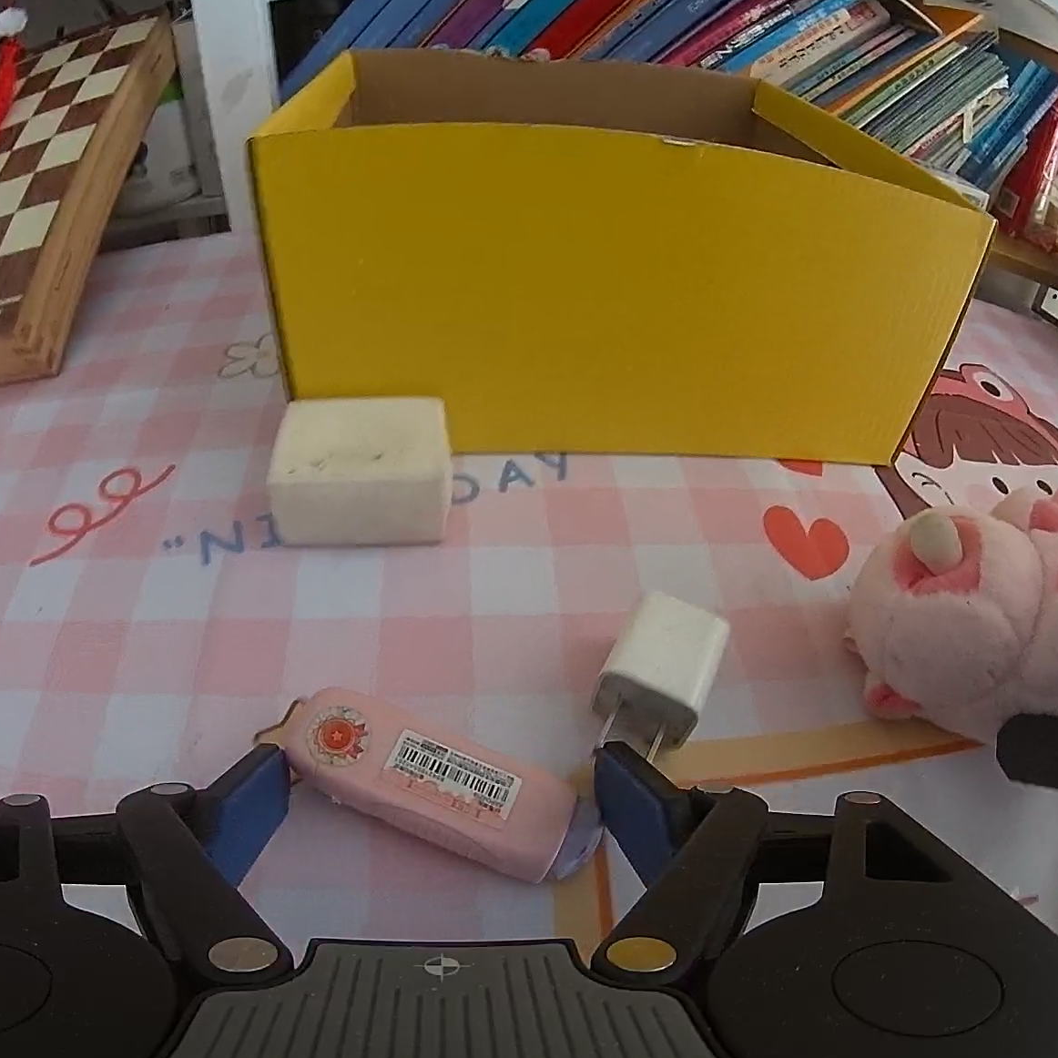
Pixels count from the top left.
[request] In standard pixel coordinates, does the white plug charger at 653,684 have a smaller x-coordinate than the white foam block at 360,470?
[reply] no
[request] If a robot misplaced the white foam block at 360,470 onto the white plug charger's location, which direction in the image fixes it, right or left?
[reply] left
